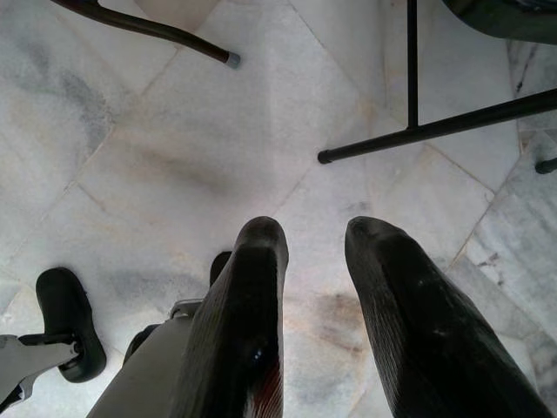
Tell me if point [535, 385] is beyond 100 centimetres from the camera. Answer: no
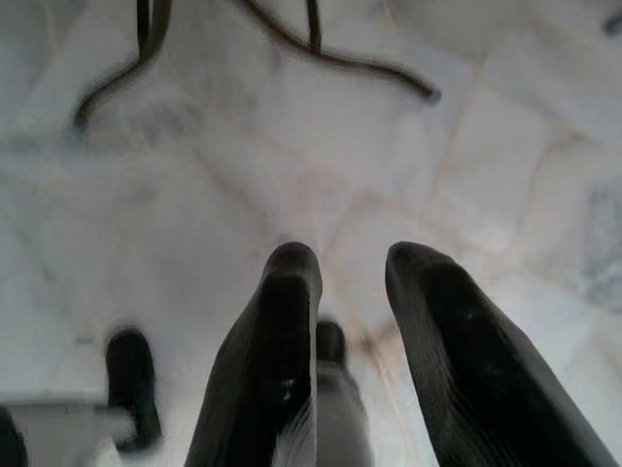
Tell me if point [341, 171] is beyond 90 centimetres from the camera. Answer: no
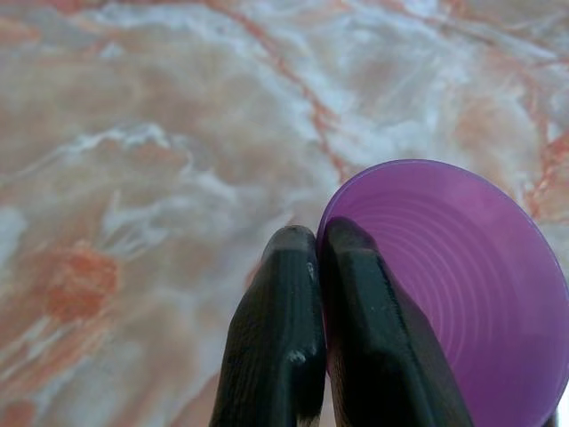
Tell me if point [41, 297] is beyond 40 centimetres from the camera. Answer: no
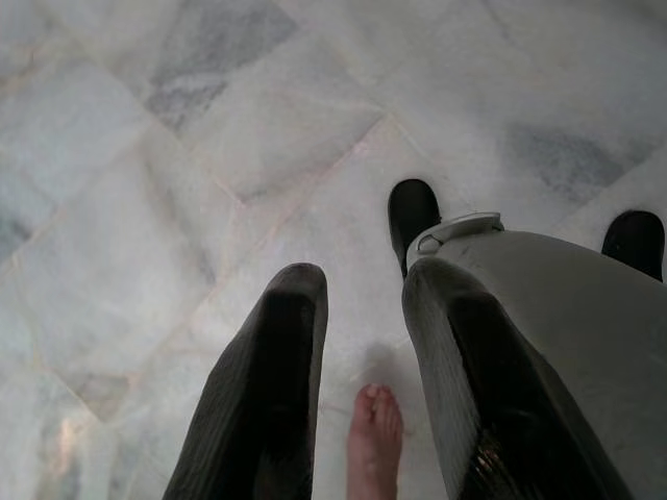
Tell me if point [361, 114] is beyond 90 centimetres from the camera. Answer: no
